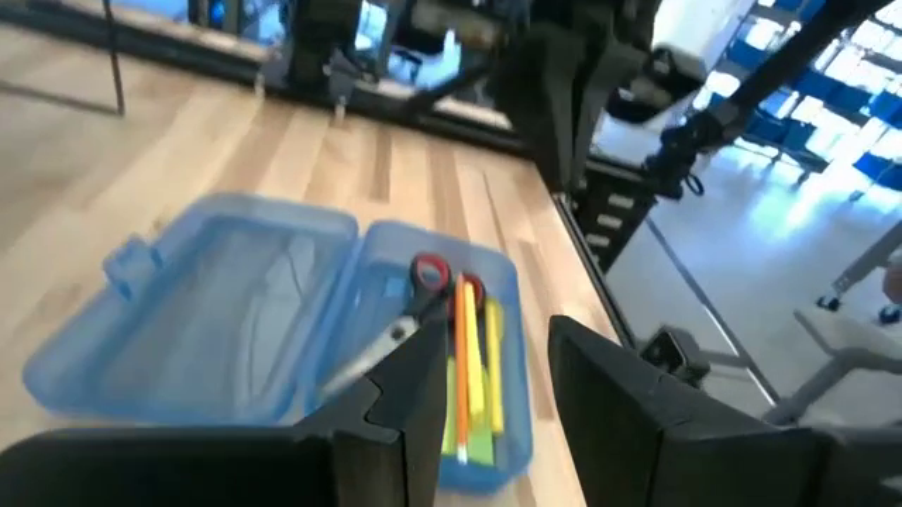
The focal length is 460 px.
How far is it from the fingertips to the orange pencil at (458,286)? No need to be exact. about 289 millimetres
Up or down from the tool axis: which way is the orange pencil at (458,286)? down
